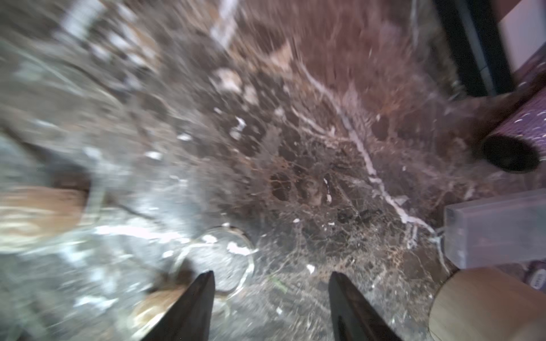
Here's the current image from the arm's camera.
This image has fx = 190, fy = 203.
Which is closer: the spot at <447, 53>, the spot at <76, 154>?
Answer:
Pretty sure it's the spot at <76, 154>.
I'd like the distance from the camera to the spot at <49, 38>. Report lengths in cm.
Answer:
About 9.4 cm from the camera.
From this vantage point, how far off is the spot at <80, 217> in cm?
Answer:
Approximately 11.0 cm.
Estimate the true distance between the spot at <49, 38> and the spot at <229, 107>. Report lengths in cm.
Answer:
That's roughly 9.0 cm.
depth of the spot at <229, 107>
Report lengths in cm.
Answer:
It's roughly 11.7 cm from the lens.
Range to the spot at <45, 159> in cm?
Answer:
The depth is 10.2 cm.
